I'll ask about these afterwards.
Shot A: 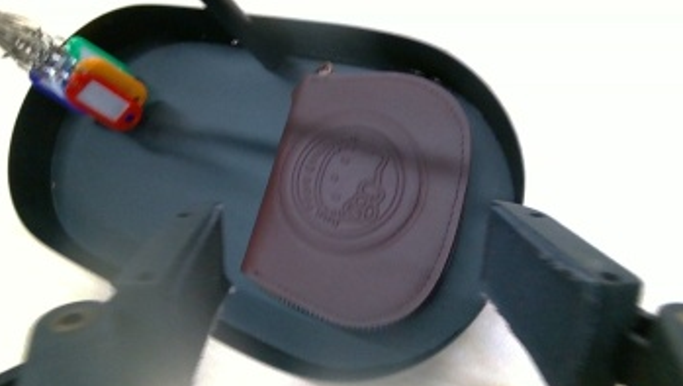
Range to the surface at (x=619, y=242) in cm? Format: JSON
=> {"estimate_cm": 17.2}
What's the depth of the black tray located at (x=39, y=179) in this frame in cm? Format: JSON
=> {"estimate_cm": 26.3}
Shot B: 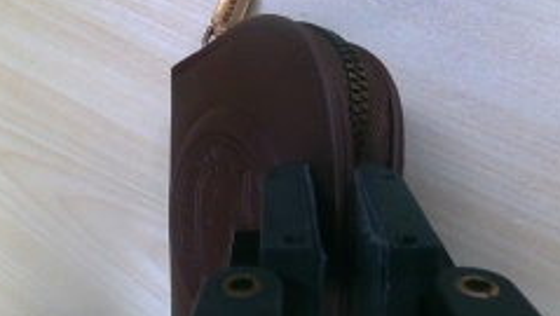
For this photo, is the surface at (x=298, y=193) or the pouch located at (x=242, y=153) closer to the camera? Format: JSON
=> {"estimate": "surface at (x=298, y=193)"}
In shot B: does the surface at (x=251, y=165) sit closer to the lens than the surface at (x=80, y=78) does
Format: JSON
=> {"estimate": true}
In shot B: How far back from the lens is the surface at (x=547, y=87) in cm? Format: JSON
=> {"estimate_cm": 14.8}
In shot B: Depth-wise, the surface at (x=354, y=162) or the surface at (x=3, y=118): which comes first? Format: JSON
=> {"estimate": "surface at (x=354, y=162)"}
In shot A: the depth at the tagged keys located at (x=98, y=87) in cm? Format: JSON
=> {"estimate_cm": 22.7}
